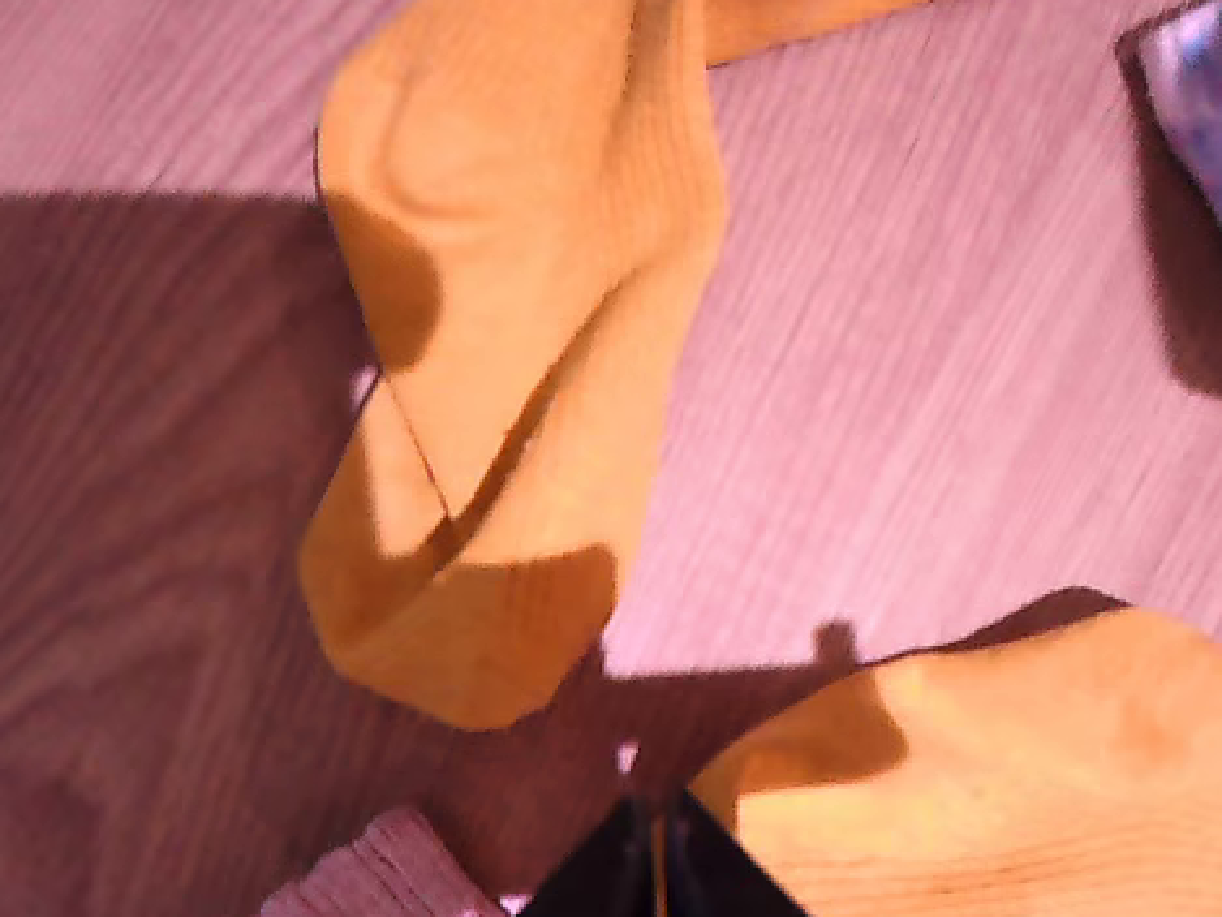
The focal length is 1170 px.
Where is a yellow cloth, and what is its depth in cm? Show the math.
Location: (527, 201)
Opposite edges: (337, 82), (694, 308)
Size in the image = √((694 - 337)² + (308 - 82)²) = 423 px
Physical size ≈ 7.7 cm
Depth = focal length · physical size / size in the image = 1170 · 7.7 / 423 = 21.3 cm
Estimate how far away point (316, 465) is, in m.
0.215
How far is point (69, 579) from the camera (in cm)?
20.8
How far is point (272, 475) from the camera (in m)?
0.214
